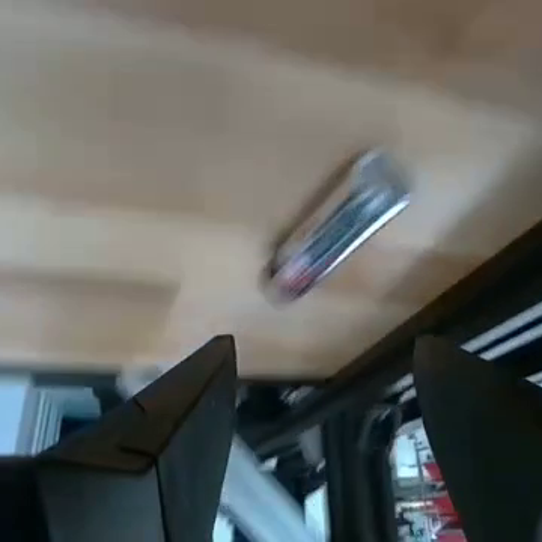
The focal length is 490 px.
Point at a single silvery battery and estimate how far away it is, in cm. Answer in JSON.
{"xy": [337, 223], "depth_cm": 12.4}
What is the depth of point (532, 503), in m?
0.065
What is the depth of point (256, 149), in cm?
11.0
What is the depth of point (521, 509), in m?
0.067
